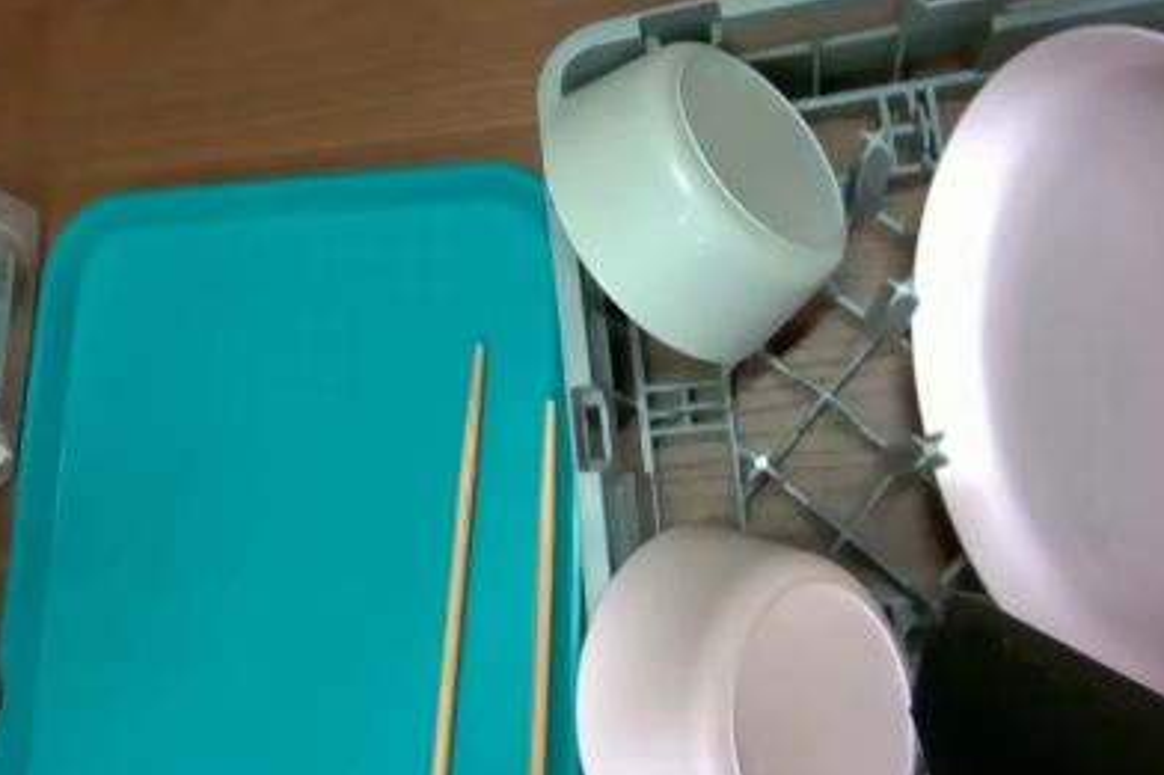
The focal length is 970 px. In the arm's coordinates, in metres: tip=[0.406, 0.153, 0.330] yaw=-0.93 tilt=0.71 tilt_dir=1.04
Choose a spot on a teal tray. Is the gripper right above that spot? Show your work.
Teal tray: at (265, 310)
Where the gripper would land: (681, 547)
Gap right in the image ≈ -0.216 m
Gap up in the image ≈ 0.110 m
Image right, in the arm's axes = (cos(yaw), sin(yaw)) = (cos(-0.93), sin(-0.93)) = (0.598, -0.802)
Image up, in the arm's axes = (-sin(yaw), cos(yaw)) = (0.802, 0.598)
Move = gap right × image right + gap up × image up = -0.216 × (0.598, -0.802) + 0.110 × (0.802, 0.598) = (-0.041, 0.239) m
Goal = tip + move = (0.406, 0.153) + (-0.041, 0.239) = (0.365, 0.392) m
Distance to move = √((-0.041)² + 0.239²) = 0.242 m
Lined up (within 0.02 m)? 0.242 ≥ 0.02, so no
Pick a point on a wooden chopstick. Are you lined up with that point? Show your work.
Wooden chopstick: at (470, 446)
Where the gripper would land: (681, 547)
Gap right in the image ≈ -0.103 m
Gap up in the image ≈ 0.039 m
Image right, in the arm's axes = (cos(yaw), sin(yaw)) = (cos(-0.93), sin(-0.93)) = (0.598, -0.802)
Image up, in the arm's axes = (-sin(yaw), cos(yaw)) = (0.802, 0.598)
Move = gap right × image right + gap up × image up = -0.103 × (0.598, -0.802) + 0.039 × (0.802, 0.598) = (-0.030, 0.106) m
Goal = tip + move = (0.406, 0.153) + (-0.030, 0.106) = (0.376, 0.259) m
Distance to move = √((-0.030)² + 0.106²) = 0.110 m
Lined up (within 0.02 m)? 0.110 ≥ 0.02, so no
